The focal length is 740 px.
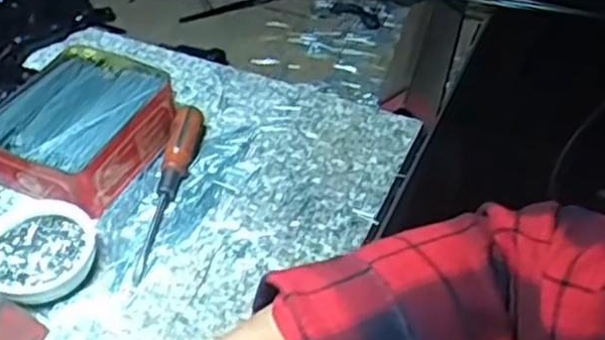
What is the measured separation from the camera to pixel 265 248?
0.518m

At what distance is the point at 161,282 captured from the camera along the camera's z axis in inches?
19.78

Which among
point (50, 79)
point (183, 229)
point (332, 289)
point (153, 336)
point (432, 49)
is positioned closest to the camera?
point (332, 289)

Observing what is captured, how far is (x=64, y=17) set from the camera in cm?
71.1

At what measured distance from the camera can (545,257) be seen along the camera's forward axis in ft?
1.118

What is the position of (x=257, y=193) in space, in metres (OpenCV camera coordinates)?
(-0.034, 0.018, 0.555)

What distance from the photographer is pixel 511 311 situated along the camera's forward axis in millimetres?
353

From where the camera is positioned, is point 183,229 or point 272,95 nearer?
point 183,229

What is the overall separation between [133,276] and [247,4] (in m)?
0.376

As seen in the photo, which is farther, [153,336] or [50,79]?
[50,79]

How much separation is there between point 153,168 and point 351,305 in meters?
0.291

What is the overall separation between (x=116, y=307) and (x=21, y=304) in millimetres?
59

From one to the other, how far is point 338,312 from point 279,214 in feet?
0.734

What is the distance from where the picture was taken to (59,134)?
21.50 inches

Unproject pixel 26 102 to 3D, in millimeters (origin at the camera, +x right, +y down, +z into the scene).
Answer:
(-208, -51, 568)

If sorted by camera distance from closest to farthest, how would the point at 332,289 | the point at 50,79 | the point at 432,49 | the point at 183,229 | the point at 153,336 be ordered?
the point at 332,289 → the point at 153,336 → the point at 183,229 → the point at 50,79 → the point at 432,49

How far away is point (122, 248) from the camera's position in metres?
0.521

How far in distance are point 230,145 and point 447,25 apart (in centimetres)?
26.5

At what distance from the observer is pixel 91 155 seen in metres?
0.539

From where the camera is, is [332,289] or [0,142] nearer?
[332,289]

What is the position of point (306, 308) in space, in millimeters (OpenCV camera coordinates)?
(2, 59, 315)

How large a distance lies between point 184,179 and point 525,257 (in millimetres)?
290

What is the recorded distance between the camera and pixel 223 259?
512 millimetres
